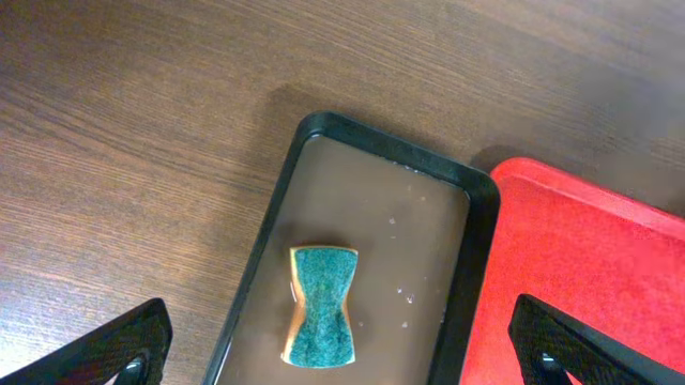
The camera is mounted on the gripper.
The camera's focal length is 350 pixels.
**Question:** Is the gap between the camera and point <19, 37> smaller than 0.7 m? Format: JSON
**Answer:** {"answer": true}

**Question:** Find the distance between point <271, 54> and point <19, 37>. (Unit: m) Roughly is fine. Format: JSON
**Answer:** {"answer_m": 0.20}

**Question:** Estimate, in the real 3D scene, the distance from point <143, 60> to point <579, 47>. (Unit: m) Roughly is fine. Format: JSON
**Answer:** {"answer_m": 0.47}

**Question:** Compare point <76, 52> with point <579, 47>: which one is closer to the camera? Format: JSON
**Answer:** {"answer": "point <76, 52>"}

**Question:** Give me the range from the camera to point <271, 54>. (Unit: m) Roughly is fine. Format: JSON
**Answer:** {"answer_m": 0.33}

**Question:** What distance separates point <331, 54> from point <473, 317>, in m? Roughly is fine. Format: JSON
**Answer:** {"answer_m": 0.27}

